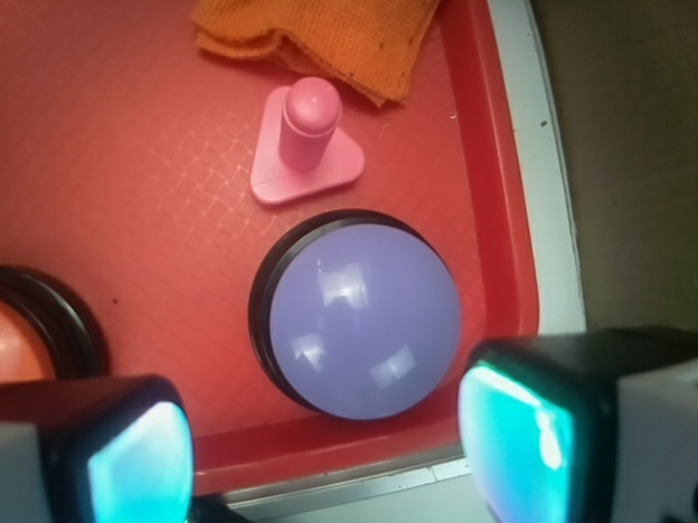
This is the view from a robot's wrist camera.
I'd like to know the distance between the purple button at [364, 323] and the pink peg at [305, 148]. 2.5 inches
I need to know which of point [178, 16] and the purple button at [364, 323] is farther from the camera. point [178, 16]
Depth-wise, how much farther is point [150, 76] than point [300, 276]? 1.0 inches
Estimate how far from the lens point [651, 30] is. 5.4 inches
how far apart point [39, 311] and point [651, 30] 10.4 inches
